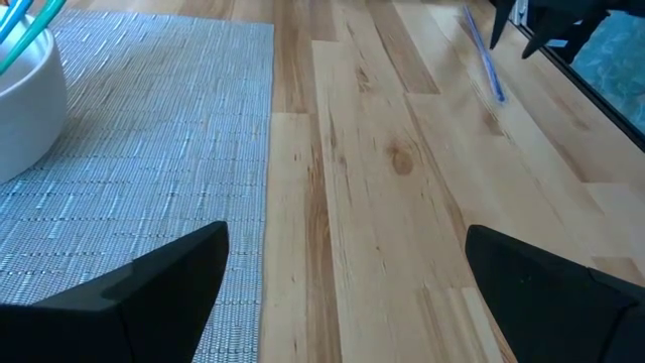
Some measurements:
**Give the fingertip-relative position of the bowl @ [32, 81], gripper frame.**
172 millimetres left, 48 millimetres up, 90 millimetres forward.

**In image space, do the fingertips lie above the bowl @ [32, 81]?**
No.

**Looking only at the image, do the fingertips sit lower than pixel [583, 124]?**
Yes.

